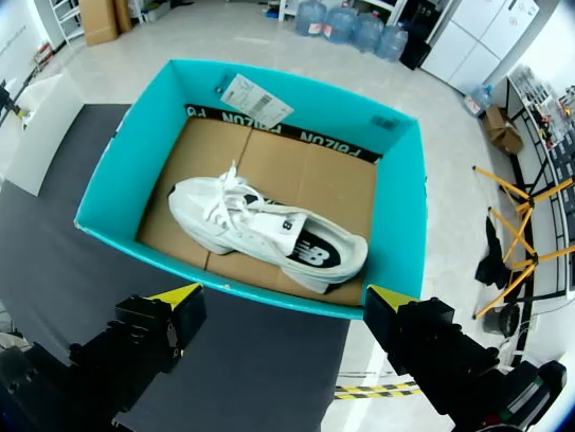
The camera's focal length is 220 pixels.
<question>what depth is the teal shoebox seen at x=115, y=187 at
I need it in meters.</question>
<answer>0.241 meters.</answer>
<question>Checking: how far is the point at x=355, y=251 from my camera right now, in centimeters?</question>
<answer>26.0 centimeters.</answer>
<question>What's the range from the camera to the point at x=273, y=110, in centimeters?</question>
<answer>34.3 centimeters.</answer>
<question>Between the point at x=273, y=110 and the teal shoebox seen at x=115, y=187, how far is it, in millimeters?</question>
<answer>273 millimeters.</answer>
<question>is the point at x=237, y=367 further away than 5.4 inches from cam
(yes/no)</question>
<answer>Yes.</answer>
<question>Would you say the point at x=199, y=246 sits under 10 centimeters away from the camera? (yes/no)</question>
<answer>No.</answer>
